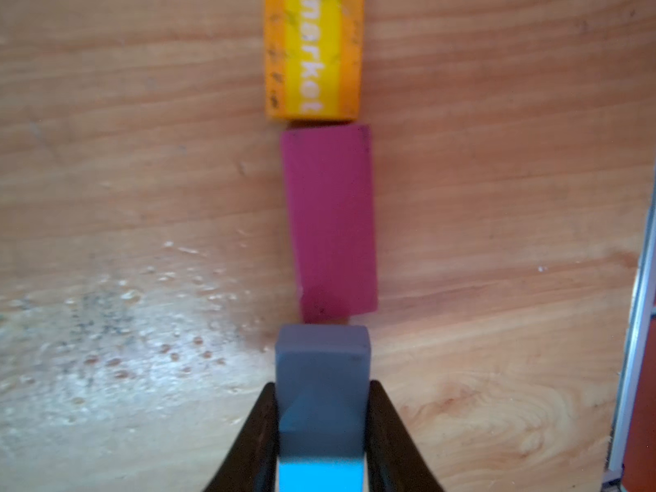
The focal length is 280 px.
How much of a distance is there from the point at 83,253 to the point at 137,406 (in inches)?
2.38

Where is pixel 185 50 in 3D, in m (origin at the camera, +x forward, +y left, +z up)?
(0.087, 0.046, 0.059)

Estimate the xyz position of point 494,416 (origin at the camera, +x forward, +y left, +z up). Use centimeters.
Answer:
(14.8, -8.8, -8.4)

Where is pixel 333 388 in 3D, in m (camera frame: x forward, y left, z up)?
(0.080, -0.002, -0.038)

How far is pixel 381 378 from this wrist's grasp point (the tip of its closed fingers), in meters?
0.043

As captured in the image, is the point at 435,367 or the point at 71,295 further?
the point at 435,367

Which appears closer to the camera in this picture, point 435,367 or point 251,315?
point 251,315

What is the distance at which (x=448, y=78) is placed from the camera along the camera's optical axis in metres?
0.105

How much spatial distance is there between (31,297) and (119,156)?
0.056m

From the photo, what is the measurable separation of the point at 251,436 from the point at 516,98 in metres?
0.145

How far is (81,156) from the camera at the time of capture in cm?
8.8

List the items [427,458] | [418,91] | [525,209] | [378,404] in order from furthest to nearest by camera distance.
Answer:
[427,458]
[525,209]
[418,91]
[378,404]

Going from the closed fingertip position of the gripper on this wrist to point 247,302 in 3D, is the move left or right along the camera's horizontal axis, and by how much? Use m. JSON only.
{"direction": "left", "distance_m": 0.031}

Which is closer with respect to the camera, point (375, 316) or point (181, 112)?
point (181, 112)

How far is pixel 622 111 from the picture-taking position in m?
0.122

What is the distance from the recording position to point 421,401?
5.39 inches

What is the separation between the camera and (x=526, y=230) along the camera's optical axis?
0.416 feet

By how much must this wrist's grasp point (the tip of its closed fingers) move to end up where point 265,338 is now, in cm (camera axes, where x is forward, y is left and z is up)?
(1.8, 2.5, 1.3)

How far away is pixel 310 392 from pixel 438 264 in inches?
2.93

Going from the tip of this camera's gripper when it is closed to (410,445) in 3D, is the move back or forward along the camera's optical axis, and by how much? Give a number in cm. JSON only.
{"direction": "back", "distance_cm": 2.8}

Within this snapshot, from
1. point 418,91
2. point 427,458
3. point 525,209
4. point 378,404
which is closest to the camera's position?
point 378,404

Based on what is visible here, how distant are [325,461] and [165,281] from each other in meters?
0.079

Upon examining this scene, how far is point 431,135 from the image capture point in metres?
0.108

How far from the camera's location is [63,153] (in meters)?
0.087

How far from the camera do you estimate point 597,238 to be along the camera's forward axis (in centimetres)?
13.5

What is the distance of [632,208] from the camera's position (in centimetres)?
13.5

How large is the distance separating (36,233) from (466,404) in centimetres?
19.3
